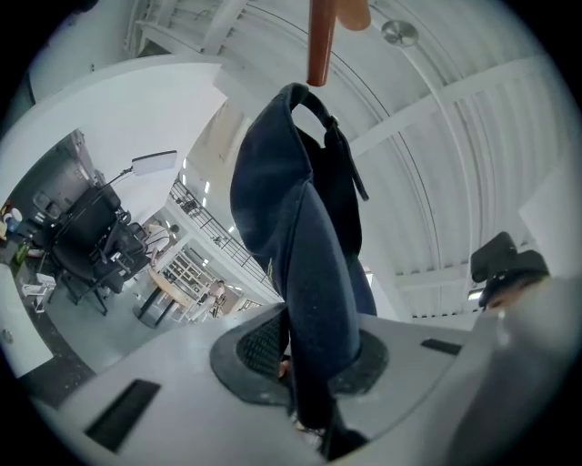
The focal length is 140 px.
Input: Which would the camera see as farther away: the point at [367, 186] or the point at [264, 282]?
Output: The point at [264, 282]
Input: What's the length of the vector from the point at [367, 186] to the point at [264, 282]?
Output: 6.24 m
